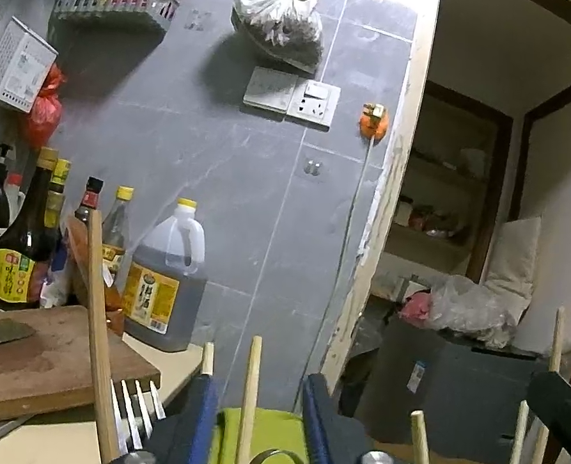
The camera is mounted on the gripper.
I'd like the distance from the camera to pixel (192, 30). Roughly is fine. About 74 centimetres.
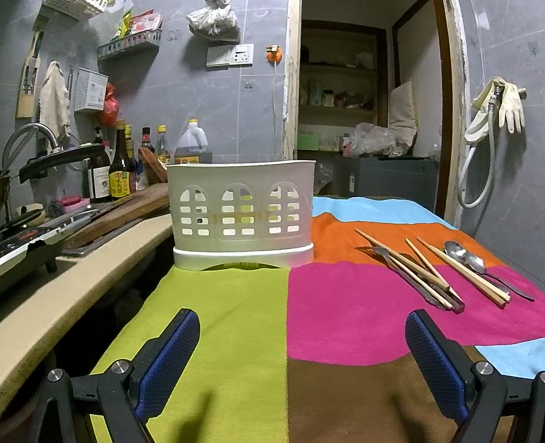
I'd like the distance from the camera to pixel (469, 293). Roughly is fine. About 22 centimetres.
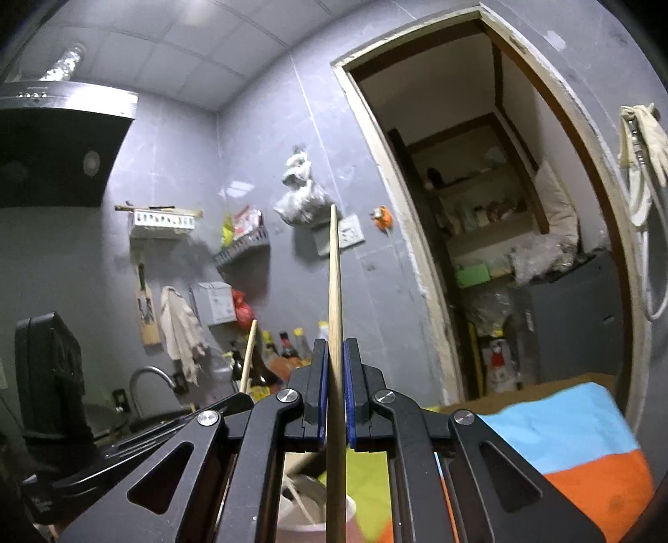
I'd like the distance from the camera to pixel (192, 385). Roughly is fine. About 77 centimetres.
